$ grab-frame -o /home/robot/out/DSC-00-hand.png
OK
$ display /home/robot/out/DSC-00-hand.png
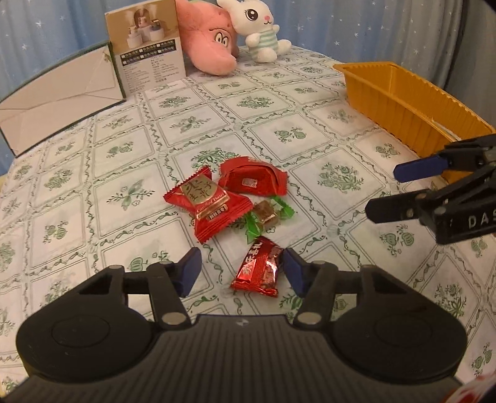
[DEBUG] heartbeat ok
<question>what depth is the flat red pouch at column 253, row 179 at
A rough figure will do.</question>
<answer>8 inches</answer>
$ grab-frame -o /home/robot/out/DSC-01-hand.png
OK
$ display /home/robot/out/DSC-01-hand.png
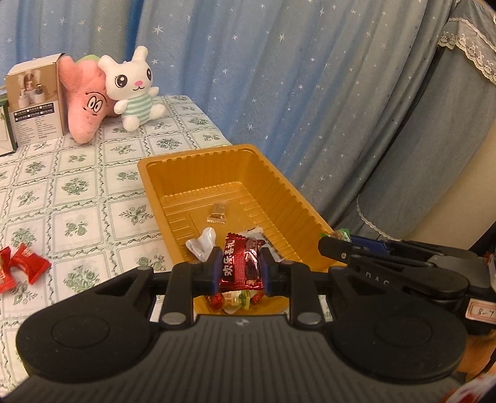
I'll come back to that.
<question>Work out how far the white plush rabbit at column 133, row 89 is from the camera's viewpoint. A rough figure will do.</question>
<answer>16 inches</answer>
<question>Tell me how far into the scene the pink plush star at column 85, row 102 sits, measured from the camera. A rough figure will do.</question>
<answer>15 inches</answer>
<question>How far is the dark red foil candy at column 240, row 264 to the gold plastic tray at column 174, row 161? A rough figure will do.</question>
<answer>10 inches</answer>
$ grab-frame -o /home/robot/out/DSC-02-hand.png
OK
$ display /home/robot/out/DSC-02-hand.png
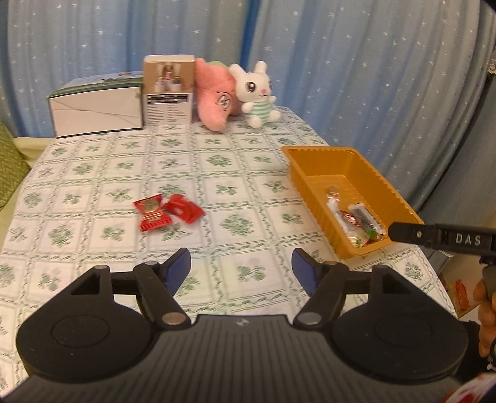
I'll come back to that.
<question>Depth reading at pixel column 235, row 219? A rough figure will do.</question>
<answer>15 inches</answer>
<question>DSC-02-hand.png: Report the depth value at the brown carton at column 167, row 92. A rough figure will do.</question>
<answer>21 inches</answer>
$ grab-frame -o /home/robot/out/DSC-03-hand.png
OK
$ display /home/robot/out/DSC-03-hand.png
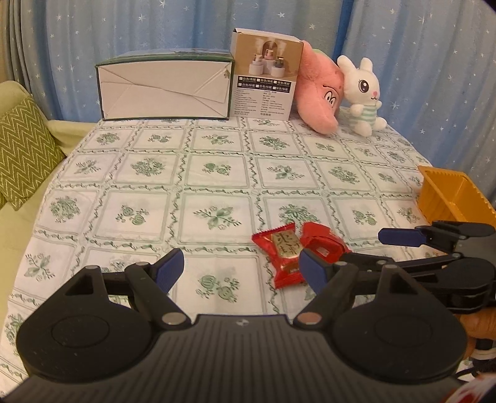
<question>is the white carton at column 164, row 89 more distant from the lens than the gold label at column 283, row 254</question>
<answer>Yep</answer>
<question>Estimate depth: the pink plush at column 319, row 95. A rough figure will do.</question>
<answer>17 inches</answer>
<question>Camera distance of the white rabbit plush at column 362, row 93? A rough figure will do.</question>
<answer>17 inches</answer>
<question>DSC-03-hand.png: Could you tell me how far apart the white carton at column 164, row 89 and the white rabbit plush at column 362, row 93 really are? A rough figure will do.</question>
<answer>16 inches</answer>
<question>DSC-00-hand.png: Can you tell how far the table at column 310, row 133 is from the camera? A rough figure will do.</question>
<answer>11 inches</answer>
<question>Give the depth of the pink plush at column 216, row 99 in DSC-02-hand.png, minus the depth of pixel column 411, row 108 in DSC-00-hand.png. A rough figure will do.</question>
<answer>15 inches</answer>
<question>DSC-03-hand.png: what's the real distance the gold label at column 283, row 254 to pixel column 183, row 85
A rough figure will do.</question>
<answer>14 inches</answer>
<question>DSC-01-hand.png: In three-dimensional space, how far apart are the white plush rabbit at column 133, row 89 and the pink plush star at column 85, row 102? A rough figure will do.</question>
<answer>5 inches</answer>
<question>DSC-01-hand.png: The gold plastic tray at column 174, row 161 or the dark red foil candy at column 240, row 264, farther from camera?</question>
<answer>The gold plastic tray</answer>
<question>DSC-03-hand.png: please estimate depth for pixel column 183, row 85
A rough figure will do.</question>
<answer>15 inches</answer>
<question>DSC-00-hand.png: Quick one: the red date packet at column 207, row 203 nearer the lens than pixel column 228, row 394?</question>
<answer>Nope</answer>
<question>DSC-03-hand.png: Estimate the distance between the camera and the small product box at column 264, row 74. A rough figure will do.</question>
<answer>16 inches</answer>
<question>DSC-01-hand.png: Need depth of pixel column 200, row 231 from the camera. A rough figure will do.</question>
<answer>13 inches</answer>
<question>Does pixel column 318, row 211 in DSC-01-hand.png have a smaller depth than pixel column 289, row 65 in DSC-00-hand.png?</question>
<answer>Nope</answer>
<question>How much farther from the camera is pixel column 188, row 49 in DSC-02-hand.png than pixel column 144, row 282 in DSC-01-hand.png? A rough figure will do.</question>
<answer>25 inches</answer>
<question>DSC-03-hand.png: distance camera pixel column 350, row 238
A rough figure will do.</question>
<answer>10 inches</answer>
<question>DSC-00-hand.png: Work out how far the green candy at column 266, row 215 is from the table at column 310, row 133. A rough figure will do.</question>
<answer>6 inches</answer>
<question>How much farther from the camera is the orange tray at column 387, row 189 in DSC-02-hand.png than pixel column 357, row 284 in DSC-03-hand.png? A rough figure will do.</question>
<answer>13 inches</answer>
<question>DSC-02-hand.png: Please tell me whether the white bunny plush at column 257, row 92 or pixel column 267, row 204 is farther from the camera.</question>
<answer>The white bunny plush at column 257, row 92</answer>
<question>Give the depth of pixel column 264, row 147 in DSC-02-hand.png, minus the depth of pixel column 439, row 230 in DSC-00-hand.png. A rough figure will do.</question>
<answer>19 inches</answer>
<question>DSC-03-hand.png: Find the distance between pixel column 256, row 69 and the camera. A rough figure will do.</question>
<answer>16 inches</answer>
